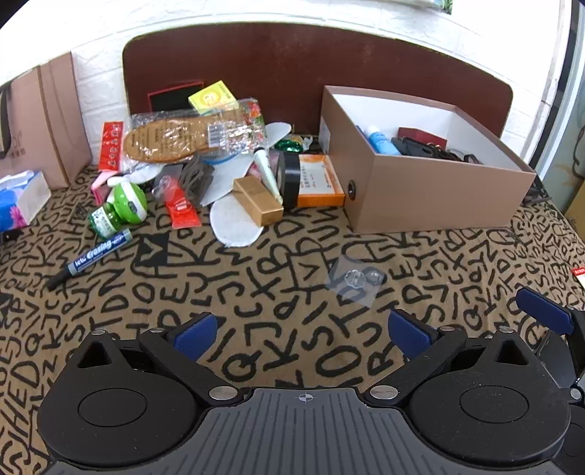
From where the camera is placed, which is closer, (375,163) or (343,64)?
(375,163)

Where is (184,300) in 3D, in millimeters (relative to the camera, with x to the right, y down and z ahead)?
(-118, 52, 250)

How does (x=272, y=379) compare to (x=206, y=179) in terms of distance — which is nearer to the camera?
(x=272, y=379)

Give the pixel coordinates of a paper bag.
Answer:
(40, 121)

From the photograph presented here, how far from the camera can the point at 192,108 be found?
1.285 feet

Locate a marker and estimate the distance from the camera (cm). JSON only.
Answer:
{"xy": [91, 257], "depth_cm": 25.9}

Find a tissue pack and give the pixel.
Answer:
[18, 199]

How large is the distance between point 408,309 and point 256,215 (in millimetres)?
205

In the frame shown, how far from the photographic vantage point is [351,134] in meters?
0.316

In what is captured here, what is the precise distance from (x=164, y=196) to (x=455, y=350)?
1.235ft

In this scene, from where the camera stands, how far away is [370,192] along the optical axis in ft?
0.961

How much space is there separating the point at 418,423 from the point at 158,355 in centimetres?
7.6

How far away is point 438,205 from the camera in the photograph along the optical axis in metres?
0.321

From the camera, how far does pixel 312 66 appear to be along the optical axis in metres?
0.408

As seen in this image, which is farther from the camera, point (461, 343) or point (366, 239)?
point (366, 239)

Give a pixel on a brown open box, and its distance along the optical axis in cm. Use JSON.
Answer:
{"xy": [420, 164], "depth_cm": 26.7}

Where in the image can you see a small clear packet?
(354, 279)

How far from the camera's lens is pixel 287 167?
31.5 cm

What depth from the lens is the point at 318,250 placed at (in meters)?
0.310

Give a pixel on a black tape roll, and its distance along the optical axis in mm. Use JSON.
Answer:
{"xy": [288, 179], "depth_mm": 316}

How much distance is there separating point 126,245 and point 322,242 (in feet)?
0.813

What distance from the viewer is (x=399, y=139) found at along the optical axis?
1.444ft

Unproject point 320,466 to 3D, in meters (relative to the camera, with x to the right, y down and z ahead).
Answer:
(0.003, 0.040, 0.038)
